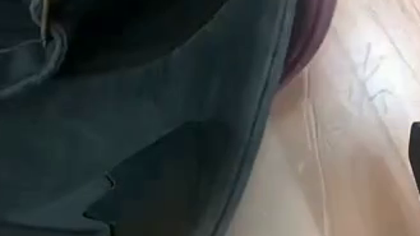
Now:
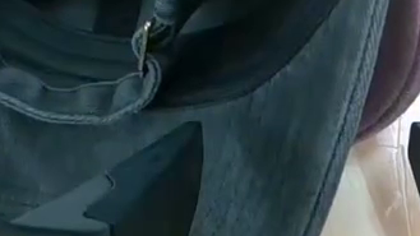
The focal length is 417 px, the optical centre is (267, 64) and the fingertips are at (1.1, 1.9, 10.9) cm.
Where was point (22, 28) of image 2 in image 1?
out of view
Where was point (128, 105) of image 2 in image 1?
[30, 76]
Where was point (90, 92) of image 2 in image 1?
out of view
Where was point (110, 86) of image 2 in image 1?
[1, 55]
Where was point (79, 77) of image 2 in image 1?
out of view
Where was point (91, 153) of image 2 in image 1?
out of view
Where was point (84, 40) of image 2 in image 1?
out of view
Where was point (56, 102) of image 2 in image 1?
out of view
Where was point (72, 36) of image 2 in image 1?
out of view
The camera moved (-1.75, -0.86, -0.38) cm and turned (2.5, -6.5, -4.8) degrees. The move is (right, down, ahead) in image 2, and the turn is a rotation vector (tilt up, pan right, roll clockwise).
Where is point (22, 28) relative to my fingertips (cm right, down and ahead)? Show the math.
In image 1: out of view, so can't triangulate
Depth ≈ 13.6 cm
Right of the camera = (x - centre x) * depth / focal length = (22 - 267) * 13.6 / 417 = -8.0 cm
Down from the camera = (y - centre y) * depth / focal length = (28 - 64) * 13.6 / 417 = -1.2 cm
Offset = (right, down, depth) - fingertips = (-8.0, -1.2, 13.6) - (1.1, 1.9, 10.9) = (-9.1, -3.1, 2.7) cm
Between the fingers? no
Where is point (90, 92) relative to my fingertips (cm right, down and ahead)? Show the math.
In image 1: out of view, so can't triangulate
Depth ≈ 13.0 cm
Right of the camera = (x - centre x) * depth / focal length = (90 - 267) * 13.0 / 417 = -5.5 cm
Down from the camera = (y - centre y) * depth / focal length = (92 - 64) * 13.0 / 417 = 0.9 cm
Offset = (right, down, depth) - fingertips = (-5.5, 0.9, 13.0) - (1.1, 1.9, 10.9) = (-6.6, -1.0, 2.1) cm
Between the fingers? no
